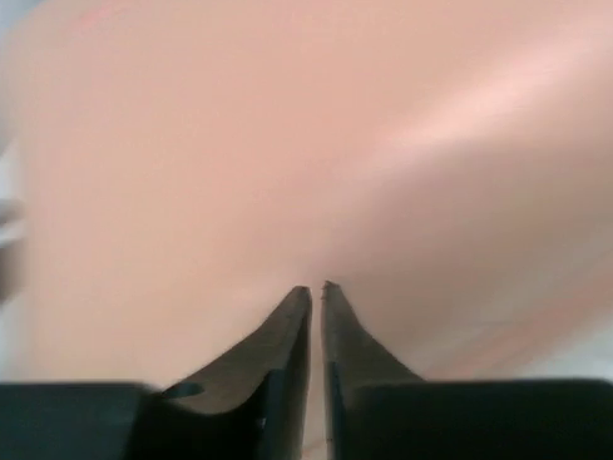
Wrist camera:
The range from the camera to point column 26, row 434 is 3.3 centimetres.
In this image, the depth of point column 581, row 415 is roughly 3.1 centimetres.
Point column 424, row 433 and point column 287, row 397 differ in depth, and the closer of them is point column 424, row 433.
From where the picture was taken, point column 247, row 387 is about 7.5 centimetres away.
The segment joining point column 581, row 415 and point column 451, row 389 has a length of 0.8 centimetres.
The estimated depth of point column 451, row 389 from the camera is 3.3 centimetres.
